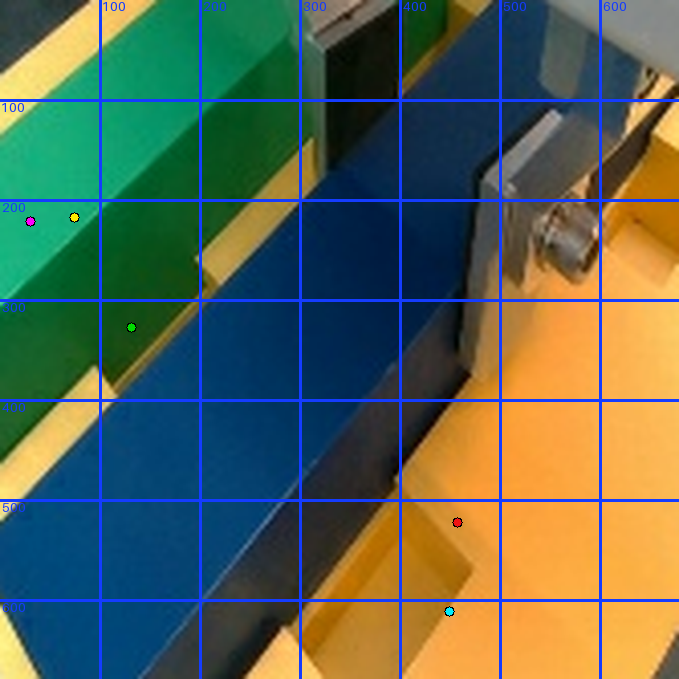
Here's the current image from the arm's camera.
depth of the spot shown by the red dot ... 0.132 meters
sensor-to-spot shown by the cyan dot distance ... 0.124 meters
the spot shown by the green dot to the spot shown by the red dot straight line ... 0.092 meters
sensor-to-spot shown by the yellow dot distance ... 0.147 meters
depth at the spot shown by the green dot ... 0.169 meters
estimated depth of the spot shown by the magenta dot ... 0.148 meters
